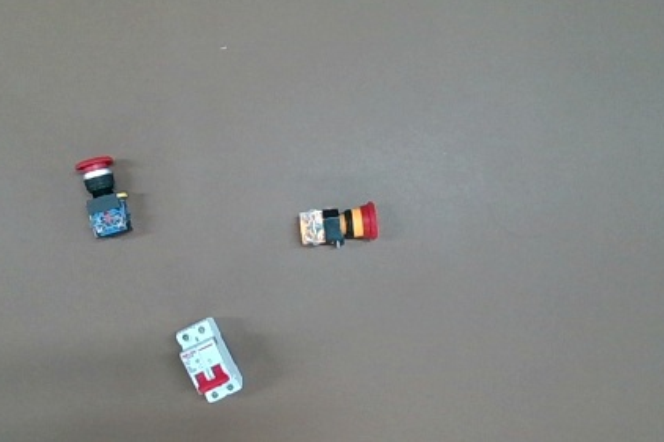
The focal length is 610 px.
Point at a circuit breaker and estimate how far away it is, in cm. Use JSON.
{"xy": [208, 362], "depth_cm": 58.1}
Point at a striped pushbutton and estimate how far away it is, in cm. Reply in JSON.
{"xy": [340, 225], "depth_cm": 60.8}
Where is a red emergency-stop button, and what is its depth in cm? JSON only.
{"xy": [103, 197], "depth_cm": 60.4}
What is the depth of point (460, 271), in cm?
63.7
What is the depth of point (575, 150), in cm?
62.6
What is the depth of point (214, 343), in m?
0.58
